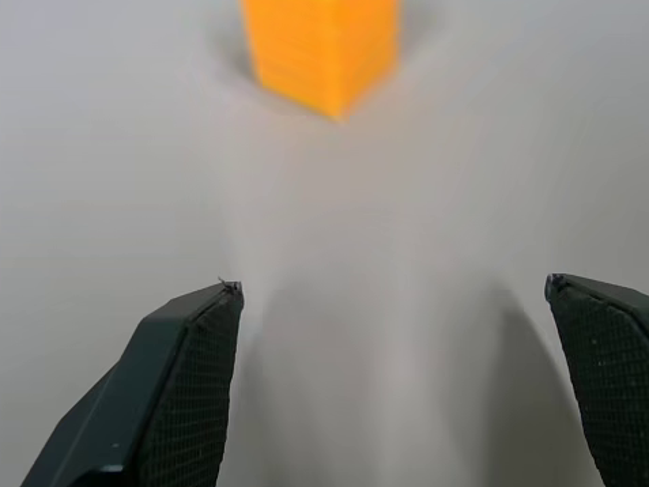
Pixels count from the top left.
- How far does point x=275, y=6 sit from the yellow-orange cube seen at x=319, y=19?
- 12mm
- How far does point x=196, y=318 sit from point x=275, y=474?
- 35mm
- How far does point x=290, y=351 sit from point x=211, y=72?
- 91mm
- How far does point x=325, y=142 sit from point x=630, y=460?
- 98mm
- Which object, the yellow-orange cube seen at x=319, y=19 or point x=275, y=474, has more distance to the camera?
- the yellow-orange cube seen at x=319, y=19
